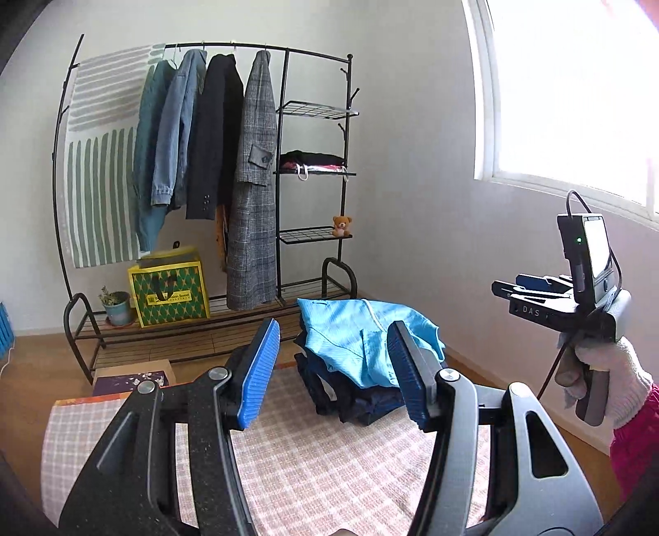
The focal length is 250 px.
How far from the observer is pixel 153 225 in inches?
25.80

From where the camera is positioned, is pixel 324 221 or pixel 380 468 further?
pixel 324 221

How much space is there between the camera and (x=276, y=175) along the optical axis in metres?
1.019

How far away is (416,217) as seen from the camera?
4.220 feet

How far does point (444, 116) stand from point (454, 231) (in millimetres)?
582

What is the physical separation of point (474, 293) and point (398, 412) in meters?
0.750

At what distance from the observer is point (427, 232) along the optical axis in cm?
123.7

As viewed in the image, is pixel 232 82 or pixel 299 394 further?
pixel 232 82

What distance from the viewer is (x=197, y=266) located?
35.15 inches

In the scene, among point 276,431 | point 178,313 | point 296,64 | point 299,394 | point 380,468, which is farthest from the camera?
point 296,64

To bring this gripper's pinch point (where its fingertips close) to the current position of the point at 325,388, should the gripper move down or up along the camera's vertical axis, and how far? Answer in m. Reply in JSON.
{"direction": "down", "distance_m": 0.246}

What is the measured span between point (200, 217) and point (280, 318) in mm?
842

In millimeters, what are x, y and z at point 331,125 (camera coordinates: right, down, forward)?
(6, -858, 1435)

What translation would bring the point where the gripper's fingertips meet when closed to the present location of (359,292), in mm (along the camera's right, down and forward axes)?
(212, 181, 1686)

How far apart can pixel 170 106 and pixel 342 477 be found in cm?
102.9

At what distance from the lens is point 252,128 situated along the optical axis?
71.1 cm

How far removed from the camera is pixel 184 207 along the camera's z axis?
1013 millimetres

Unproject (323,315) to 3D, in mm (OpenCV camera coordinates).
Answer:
(-16, 120, 570)

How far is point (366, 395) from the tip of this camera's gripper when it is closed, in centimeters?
35.9

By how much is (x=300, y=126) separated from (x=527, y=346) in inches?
64.37

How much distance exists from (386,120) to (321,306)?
49.66 inches

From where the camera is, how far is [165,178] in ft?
1.932

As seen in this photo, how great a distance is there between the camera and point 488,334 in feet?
3.182

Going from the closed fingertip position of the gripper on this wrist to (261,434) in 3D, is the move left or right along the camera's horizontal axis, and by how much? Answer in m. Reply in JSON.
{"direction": "left", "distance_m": 0.145}

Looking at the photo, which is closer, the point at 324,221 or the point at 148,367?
the point at 148,367

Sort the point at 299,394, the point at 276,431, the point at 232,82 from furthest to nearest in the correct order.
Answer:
the point at 232,82
the point at 299,394
the point at 276,431

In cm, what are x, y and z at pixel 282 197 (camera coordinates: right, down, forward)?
(-27.5, -36.8, 140.9)
